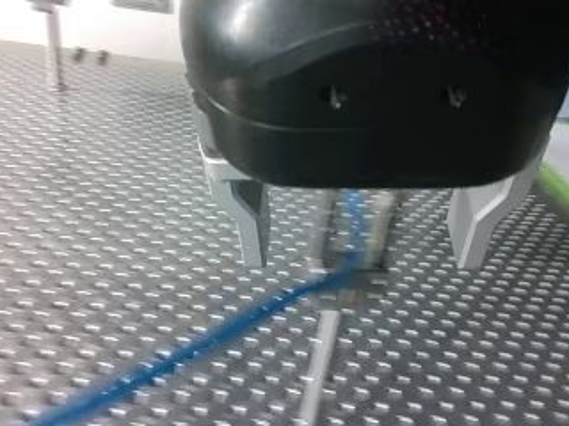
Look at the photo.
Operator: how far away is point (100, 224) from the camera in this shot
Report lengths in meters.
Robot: 0.415m.
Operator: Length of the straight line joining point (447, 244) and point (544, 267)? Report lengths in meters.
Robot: 0.086m.
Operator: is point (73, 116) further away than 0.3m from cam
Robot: Yes.
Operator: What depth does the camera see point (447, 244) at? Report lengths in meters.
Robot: 0.465m.
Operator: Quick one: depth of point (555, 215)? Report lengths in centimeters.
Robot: 55.0cm.
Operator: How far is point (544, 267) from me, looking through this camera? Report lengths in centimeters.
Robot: 45.6cm.
